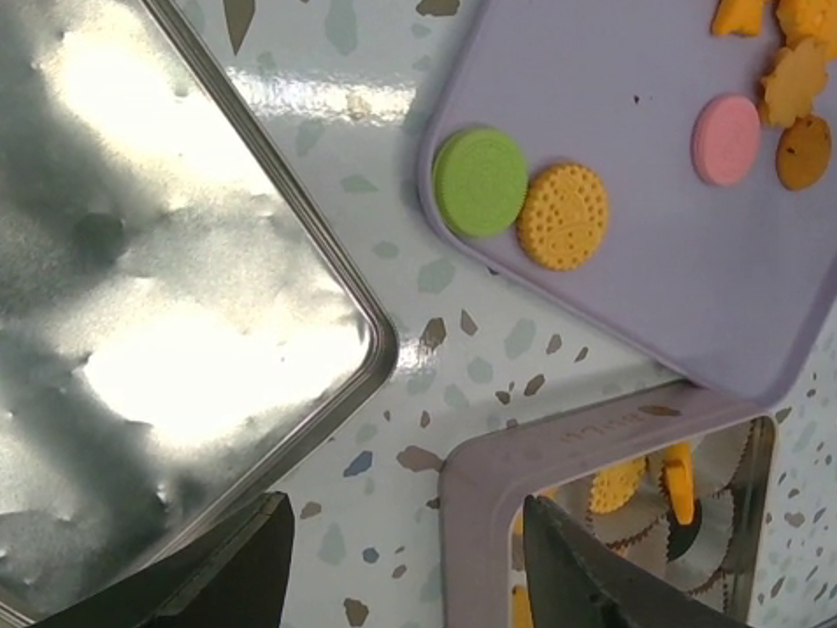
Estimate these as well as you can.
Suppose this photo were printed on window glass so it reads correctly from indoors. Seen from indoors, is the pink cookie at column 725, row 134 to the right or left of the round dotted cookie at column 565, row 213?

right

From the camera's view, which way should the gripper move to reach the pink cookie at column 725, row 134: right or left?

right

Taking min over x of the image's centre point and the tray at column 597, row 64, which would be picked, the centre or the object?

the centre

